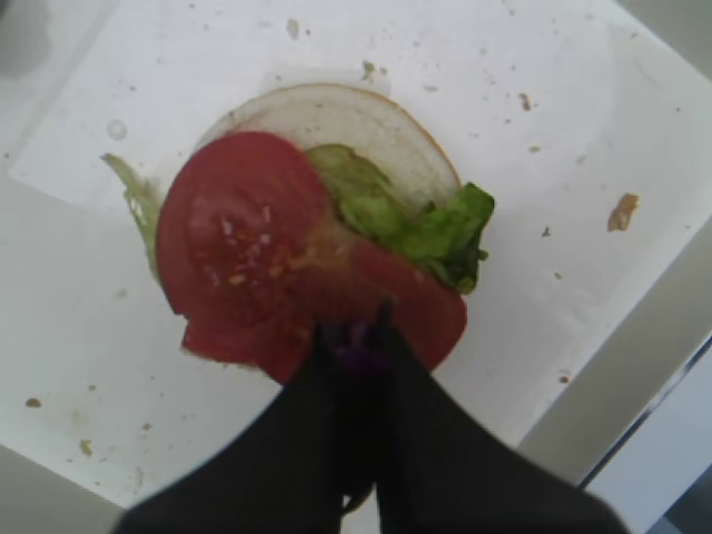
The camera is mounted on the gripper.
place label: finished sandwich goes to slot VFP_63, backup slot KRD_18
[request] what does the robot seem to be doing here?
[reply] it seems to be putting together a sandwich or burger, or handling its fillings.
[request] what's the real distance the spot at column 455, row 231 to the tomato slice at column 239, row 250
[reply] approx. 5.8 centimetres
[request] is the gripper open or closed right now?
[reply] it looks closed or nearly closed, with its dark fingers close together, though the view is blurry.
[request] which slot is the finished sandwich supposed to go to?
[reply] slot VFP_63
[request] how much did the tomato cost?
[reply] i can't tell what the tomato cost from a photo.
